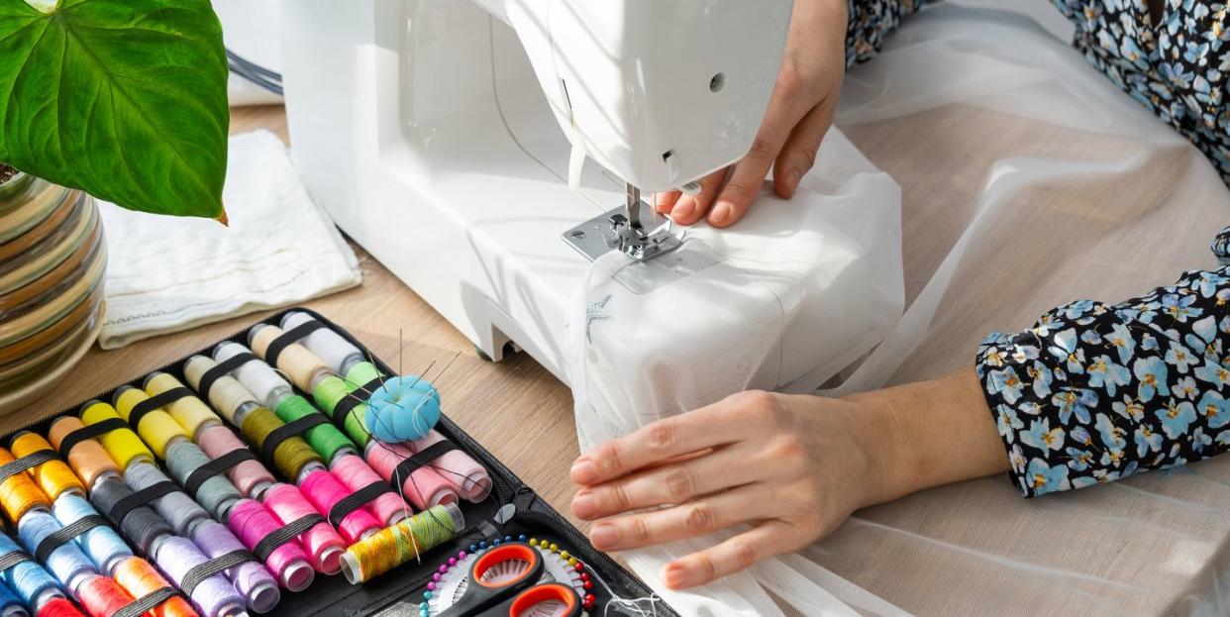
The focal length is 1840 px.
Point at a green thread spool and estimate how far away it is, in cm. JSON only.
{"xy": [285, 449], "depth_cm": 73.1}
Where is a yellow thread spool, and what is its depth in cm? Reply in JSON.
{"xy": [289, 357], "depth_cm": 77.3}
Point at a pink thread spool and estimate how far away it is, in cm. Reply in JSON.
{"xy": [280, 556], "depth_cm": 68.6}
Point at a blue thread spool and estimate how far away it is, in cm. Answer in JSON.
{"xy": [94, 537], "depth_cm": 69.5}
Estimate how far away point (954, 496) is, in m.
0.702
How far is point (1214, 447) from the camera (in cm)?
70.4
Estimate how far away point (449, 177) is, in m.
0.803
